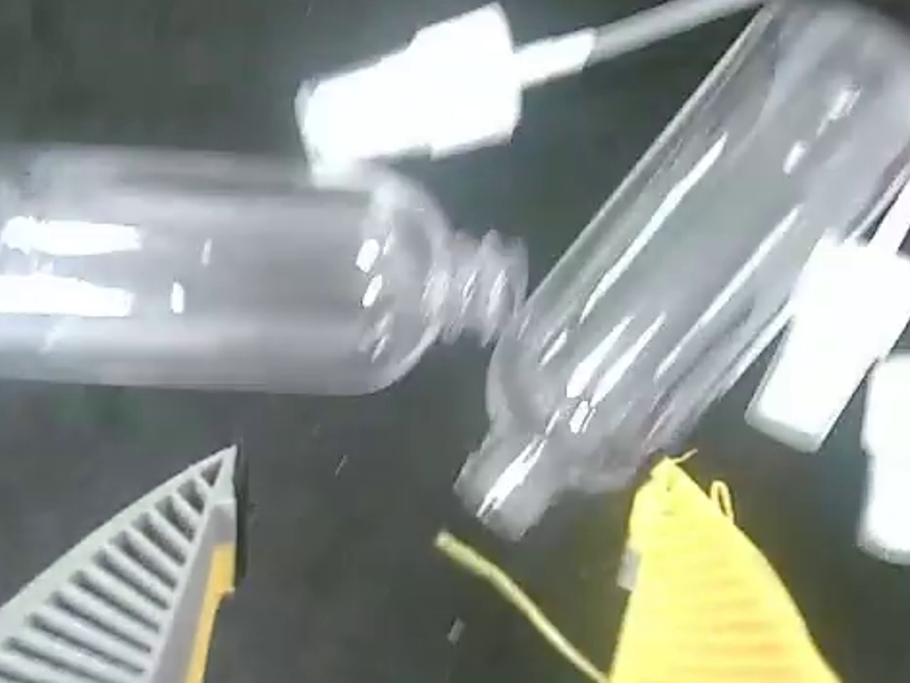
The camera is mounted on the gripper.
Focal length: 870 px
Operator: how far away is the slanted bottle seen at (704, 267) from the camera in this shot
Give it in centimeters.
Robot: 18.8 centimeters
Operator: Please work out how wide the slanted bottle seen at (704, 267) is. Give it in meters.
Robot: 0.049 meters
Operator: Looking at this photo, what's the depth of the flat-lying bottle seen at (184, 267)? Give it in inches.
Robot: 6.7 inches
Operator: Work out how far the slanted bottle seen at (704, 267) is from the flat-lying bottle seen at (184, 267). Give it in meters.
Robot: 0.110 meters
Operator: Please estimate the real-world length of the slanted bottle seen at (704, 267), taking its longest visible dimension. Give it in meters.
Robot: 0.141 meters
